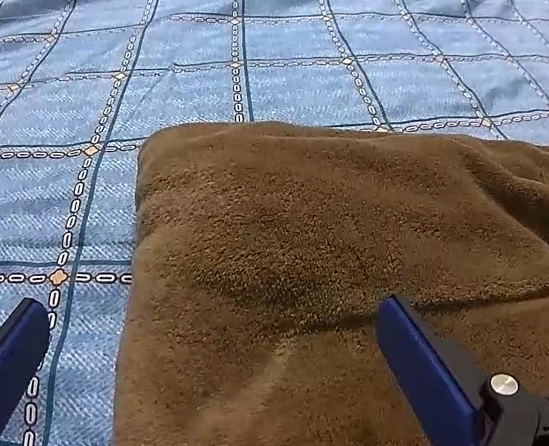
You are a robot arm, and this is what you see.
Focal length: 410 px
> i need the depth for the spot at (207, 403)
Roughly 13.5 cm
> I need to know which is nearer the camera, the spot at (410, 52) or the spot at (153, 372).
The spot at (153, 372)
> Find the real distance, not the image one, between the spot at (24, 426) and the spot at (153, 372).
Roughly 10.8 cm
> How far off is the spot at (516, 92) from whoever took this picture?
Roughly 43.1 cm
> Find which of the spot at (61, 155) and the spot at (24, 426) lies farther from the camera.
The spot at (61, 155)
> what depth is the spot at (508, 58) at
Roughly 48.6 cm
